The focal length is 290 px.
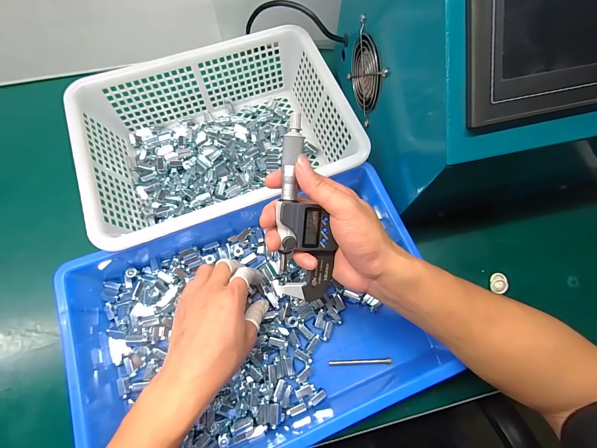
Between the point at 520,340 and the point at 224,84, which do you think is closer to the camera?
the point at 520,340

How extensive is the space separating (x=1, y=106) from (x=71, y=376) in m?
0.389

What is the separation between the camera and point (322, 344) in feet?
1.106

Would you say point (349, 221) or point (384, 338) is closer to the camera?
point (349, 221)

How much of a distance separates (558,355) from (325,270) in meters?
0.196

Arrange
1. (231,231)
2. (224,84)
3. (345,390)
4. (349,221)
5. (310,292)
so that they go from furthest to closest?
(224,84)
(231,231)
(345,390)
(310,292)
(349,221)

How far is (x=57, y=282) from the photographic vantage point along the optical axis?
0.296 metres

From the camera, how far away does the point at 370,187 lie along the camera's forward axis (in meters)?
0.355

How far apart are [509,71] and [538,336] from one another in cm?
20.9

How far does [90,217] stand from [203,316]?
15.9cm

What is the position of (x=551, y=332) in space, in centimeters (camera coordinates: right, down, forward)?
(21.1, 9.1, 24.2)

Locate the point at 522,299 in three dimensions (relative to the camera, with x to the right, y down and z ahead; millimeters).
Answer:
(277, 93, 360)

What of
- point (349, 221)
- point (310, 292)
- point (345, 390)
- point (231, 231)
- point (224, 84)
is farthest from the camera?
point (224, 84)

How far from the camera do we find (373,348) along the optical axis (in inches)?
13.35

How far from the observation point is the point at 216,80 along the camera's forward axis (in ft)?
1.352

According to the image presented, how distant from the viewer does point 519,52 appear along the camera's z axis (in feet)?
0.707

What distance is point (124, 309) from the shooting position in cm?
33.6

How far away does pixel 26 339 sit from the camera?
1.104 feet

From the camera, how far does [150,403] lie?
0.226 meters

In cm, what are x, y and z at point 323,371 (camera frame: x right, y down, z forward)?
(2.9, 16.7, 33.0)

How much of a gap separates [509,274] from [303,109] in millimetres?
359

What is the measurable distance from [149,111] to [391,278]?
39.3 centimetres
